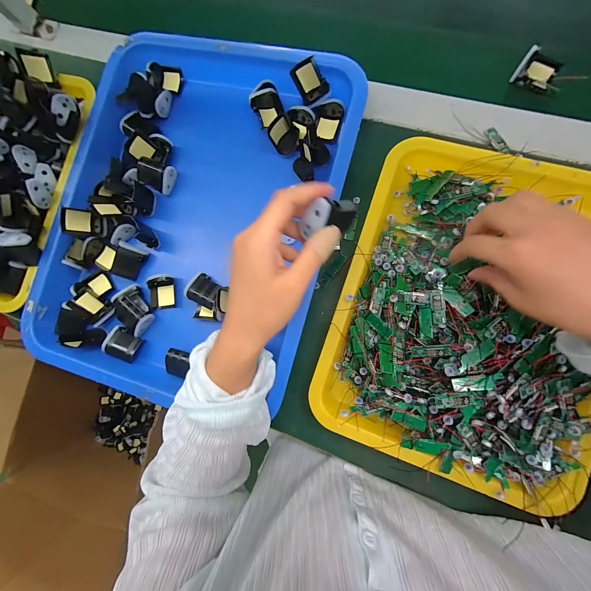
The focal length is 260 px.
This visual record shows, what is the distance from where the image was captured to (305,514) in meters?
0.235

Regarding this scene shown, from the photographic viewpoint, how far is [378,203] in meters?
0.287

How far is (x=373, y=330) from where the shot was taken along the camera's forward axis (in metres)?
0.278

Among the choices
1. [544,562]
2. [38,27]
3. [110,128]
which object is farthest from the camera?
[38,27]

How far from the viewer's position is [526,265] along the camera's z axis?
176mm

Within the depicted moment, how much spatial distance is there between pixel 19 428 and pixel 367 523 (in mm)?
1005

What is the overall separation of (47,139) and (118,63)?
13.4cm

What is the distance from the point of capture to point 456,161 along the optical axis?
0.936ft

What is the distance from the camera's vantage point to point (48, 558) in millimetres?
587

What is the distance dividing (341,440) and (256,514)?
0.355 feet

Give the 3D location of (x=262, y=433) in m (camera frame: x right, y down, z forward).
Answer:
(-0.034, 0.140, 0.265)

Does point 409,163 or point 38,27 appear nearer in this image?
point 409,163

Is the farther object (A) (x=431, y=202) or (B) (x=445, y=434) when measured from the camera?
(A) (x=431, y=202)

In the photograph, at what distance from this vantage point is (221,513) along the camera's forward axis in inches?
9.28

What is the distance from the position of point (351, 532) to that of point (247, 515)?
0.091 metres

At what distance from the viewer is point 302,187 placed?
18.3cm

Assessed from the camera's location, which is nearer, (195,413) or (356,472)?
(195,413)

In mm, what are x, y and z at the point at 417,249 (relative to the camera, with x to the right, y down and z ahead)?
(139, -52, 295)

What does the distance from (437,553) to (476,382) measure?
139 millimetres

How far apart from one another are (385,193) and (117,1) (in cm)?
89.8

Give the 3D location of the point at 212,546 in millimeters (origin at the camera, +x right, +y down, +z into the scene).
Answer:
(-66, 200, 208)

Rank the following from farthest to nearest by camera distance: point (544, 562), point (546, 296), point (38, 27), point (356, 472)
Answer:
point (38, 27), point (356, 472), point (544, 562), point (546, 296)

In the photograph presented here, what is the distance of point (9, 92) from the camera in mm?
312
